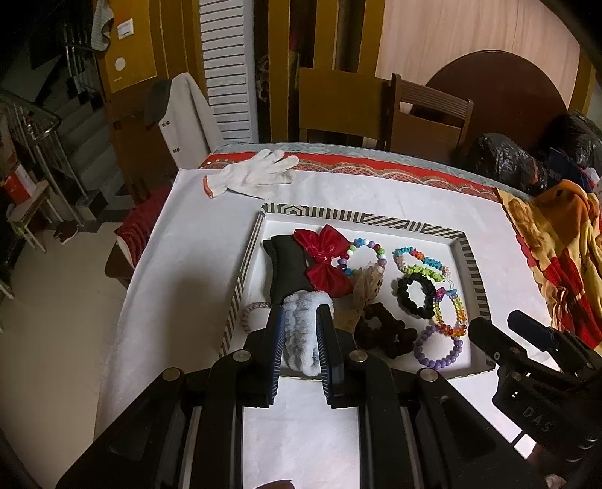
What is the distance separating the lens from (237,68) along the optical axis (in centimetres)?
68.9

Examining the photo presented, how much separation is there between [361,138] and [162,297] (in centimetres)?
98.2

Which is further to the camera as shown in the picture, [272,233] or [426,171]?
[426,171]

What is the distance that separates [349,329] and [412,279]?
0.127 metres

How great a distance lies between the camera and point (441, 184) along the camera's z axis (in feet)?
1.498

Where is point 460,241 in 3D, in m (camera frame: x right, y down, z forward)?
(0.264, -0.018, 0.320)

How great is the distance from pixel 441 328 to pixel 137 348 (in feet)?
1.311

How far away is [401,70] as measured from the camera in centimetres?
72.5

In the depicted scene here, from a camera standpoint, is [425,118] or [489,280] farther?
[425,118]

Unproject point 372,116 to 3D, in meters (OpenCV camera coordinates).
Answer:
(0.281, -0.541, 0.777)

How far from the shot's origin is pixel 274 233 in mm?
340

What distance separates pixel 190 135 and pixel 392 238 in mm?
814

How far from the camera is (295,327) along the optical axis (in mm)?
215

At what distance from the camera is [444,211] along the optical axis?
39.7 cm

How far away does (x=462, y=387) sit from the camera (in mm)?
206

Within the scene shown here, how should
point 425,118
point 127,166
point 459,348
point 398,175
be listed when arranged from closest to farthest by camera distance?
point 459,348
point 398,175
point 127,166
point 425,118

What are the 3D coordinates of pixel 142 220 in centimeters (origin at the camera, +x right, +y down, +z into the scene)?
(-66.3, -13.3, 79.0)

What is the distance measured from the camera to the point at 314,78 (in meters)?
0.695

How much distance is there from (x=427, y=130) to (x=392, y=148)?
0.579 feet

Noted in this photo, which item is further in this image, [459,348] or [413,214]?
[413,214]

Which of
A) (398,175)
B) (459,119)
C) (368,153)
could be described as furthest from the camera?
(459,119)

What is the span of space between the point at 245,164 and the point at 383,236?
0.298 metres

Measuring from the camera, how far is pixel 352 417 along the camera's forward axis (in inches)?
7.79
